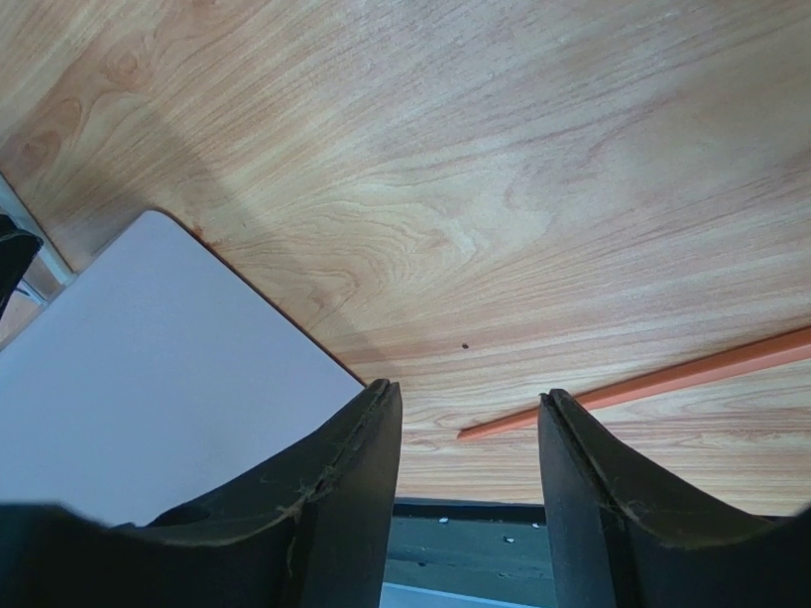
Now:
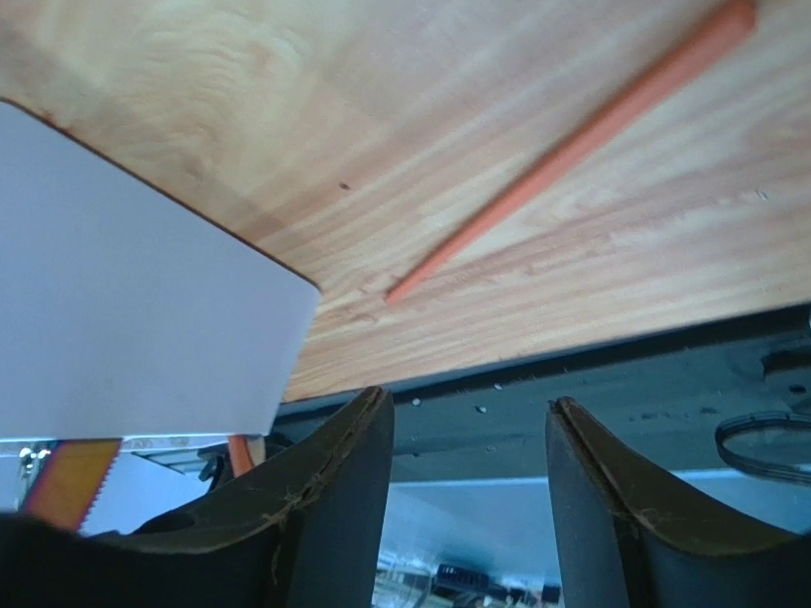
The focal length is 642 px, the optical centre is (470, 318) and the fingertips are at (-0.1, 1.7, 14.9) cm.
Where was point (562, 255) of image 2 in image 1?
[650, 439]
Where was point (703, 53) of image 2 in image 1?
out of view
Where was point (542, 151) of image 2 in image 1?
[669, 364]
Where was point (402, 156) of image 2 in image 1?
[532, 337]
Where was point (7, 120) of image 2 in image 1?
[162, 229]
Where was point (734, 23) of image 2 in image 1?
out of view
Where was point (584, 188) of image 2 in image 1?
[693, 397]
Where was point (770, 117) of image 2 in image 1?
out of view
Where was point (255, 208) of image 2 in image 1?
[365, 341]
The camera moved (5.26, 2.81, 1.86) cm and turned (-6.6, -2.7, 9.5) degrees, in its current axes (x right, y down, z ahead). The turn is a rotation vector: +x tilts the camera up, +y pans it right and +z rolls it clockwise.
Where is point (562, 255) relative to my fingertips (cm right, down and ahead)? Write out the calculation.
Match in image 1: (650, 439)
Lens distortion: small
Corrected for the turn = (650, 439) rotated by (6.6, 2.7, -9.5) degrees = (692, 332)
Shift in x = 692 - 562 = 130 px
Pixels from centre = 692 - 470 = 222 px
Depth = (focal length × move right - pixels from centre × move ahead) / shift = (642 × 5.26 - 222 × 1.86) / 130 = (3376.92 - 412.92) / 130 = 2964 / 130 = 22.8 cm
Right of the camera = (x - centre x) × depth / focal length = (562 - 470) × 22.8 / 642 = 3.3 cm
Down from the camera = (y - centre y) × depth / focal length = (255 - 318) × 22.8 / 642 = -2.2 cm
Offset = (right, down, depth) - fingertips = (3.3, -2.2, 22.8) - (-0.1, 1.7, 14.9) = (3.4, -3.9, 7.9) cm
Would closing now pinch that exact spot? no
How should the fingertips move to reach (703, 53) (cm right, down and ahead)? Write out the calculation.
Match in image 1: out of view, so can't triangulate
Depth by eye ≈ 14.0 cm
Right of the camera = (x - centre x) × depth / focal length = (703 - 470) × 14.0 / 642 = 5.1 cm
Down from the camera = (y - centre y) × depth / focal length = (53 - 318) × 14.0 / 642 = -5.8 cm
Offset = (right, down, depth) - fingertips = (5.1, -5.8, 14.0) - (-0.1, 1.7, 14.9) = (5.2, -7.5, -0.9) cm
Would closing now pinch that exact spot? no
